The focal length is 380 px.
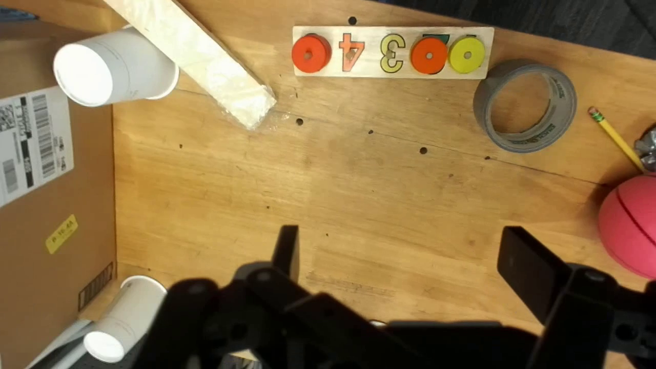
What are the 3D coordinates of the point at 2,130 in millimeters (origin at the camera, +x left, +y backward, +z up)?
(283, -325, 49)

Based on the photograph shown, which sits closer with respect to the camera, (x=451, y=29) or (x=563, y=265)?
(x=563, y=265)

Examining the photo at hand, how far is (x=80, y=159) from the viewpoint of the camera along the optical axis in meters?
0.439

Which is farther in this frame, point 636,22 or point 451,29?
point 636,22

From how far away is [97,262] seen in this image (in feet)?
1.723

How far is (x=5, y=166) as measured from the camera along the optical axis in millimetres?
338

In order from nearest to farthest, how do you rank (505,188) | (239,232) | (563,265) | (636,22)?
(563,265) → (505,188) → (239,232) → (636,22)

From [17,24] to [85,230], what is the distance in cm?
24.1

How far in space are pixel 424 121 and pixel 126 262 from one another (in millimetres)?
516

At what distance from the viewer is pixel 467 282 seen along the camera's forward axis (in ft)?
1.789

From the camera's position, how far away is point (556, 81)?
0.390 metres

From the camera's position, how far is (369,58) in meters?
0.411

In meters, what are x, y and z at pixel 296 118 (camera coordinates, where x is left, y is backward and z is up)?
(0.041, -0.471, 0.087)

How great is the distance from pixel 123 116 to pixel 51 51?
143mm

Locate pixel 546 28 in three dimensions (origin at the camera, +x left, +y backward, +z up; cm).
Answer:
(-72.2, -125.4, 52.9)

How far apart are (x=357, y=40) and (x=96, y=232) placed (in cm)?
41.9

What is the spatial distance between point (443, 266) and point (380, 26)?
13.21 inches

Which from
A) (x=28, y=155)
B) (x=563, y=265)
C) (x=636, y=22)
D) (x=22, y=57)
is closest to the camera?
(x=563, y=265)

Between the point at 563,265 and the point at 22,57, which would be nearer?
the point at 563,265

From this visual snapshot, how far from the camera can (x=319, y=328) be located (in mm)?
85

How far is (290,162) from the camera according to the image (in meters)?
0.498

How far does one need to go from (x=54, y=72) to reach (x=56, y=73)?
0.021 metres

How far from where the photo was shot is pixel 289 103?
463mm
